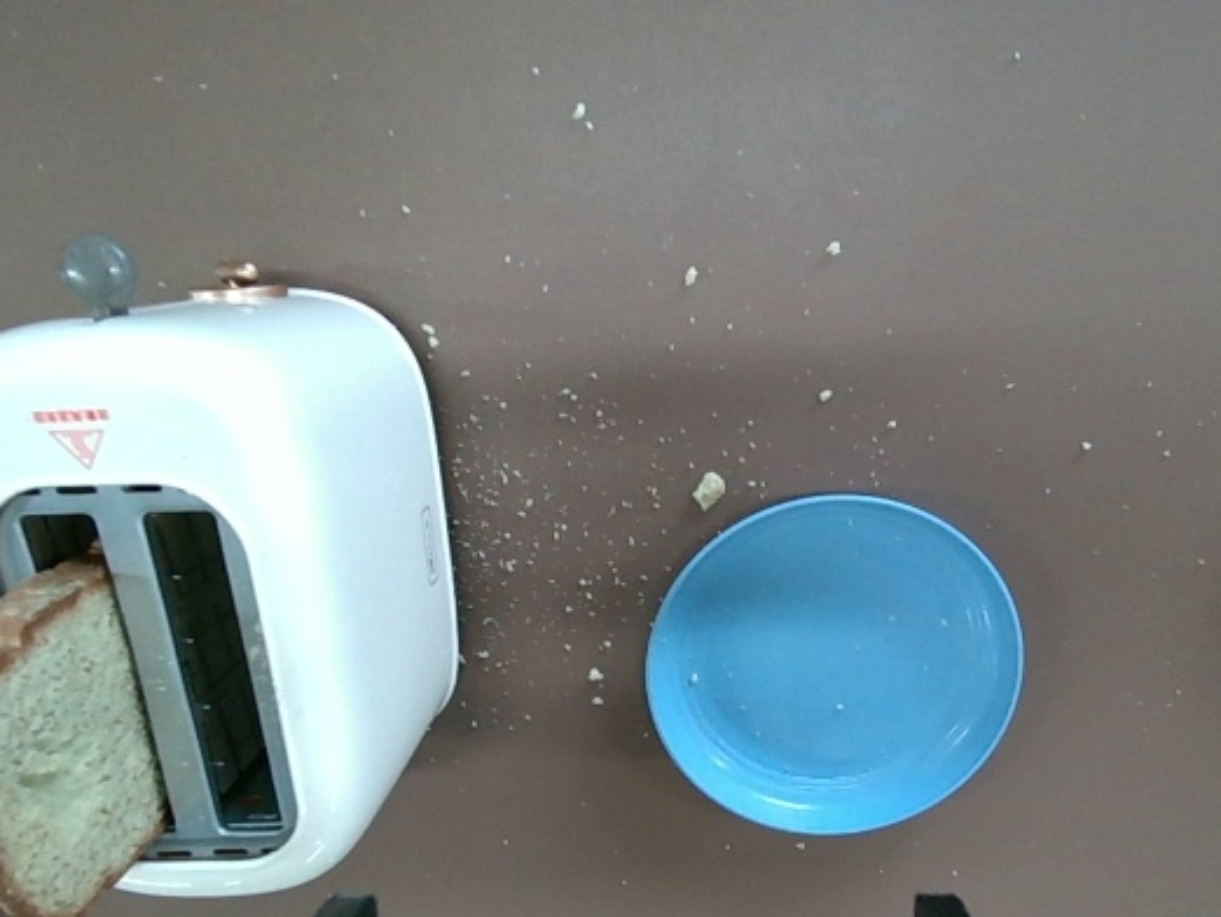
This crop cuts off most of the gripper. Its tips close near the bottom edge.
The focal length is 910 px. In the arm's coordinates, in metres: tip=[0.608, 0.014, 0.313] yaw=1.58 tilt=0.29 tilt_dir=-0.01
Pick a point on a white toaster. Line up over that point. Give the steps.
White toaster: at (209, 621)
Going straight down, the gripper lands at: (687, 465)
Offset right in the image ~ -0.175 m
Offset up in the image ~ -0.017 m
Image right, in the arm's axes = (cos(yaw), sin(yaw)) = (cos(1.58), sin(1.58)) = (-0.009, 1.000)
Image up, in the arm's axes = (-sin(yaw), cos(yaw)) = (-1.000, -0.009)
Move = offset right * image right + offset up * image up = -0.175 * (-0.009, 1.000) + (-0.017) * (-1.000, -0.009) = (0.019, -0.175) m
Target = tip + move = (0.608, 0.014) + (0.019, -0.175) = (0.627, -0.161) m
Distance to move = sqrt(0.019**2 + (-0.175)**2) = 0.176 m
Lined up before the move (within 0.02 m)? 0.176 >= 0.02, so no
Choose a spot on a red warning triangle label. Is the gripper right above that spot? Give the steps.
Red warning triangle label: at (73, 443)
Going straight down, the gripper lands at: (687, 465)
Offset right in the image ~ -0.194 m
Offset up in the image ~ 0.055 m
Image right, in the arm's axes = (cos(yaw), sin(yaw)) = (cos(1.58), sin(1.58)) = (-0.009, 1.000)
Image up, in the arm's axes = (-sin(yaw), cos(yaw)) = (-1.000, -0.009)
Move = offset right * image right + offset up * image up = -0.194 * (-0.009, 1.000) + 0.055 * (-1.000, -0.009) = (-0.053, -0.194) m
Target = tip + move = (0.608, 0.014) + (-0.053, -0.194) = (0.555, -0.180) m
Distance to move = sqrt((-0.053)**2 + (-0.194)**2) = 0.201 m
Lined up (within 0.02 m)? 0.201 >= 0.02, so no
